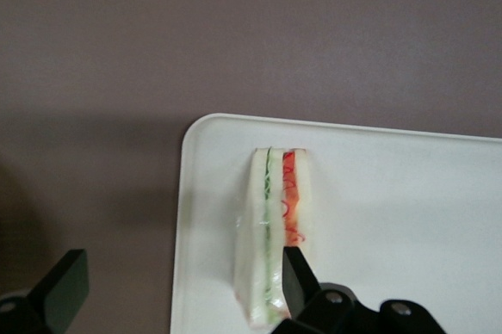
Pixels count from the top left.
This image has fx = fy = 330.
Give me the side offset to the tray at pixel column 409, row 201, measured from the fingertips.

18.9 cm to the right

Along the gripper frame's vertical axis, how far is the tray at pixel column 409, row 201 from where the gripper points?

3.2 cm down

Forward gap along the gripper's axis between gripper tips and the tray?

About 15.6 cm

